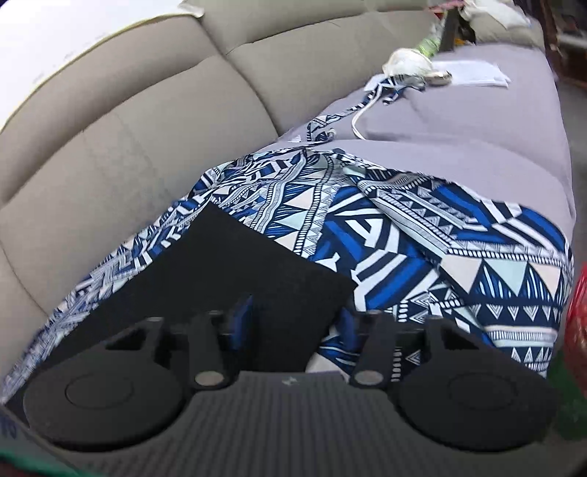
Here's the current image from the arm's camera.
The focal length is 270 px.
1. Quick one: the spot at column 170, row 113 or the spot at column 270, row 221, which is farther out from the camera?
the spot at column 170, row 113
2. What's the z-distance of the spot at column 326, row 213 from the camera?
23.8 cm
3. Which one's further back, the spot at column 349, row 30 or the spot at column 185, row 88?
the spot at column 349, row 30
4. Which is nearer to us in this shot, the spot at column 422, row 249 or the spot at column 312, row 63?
the spot at column 422, row 249
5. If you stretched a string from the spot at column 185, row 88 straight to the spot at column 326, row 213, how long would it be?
45.2 cm
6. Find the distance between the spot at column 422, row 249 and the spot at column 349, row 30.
84.1 cm
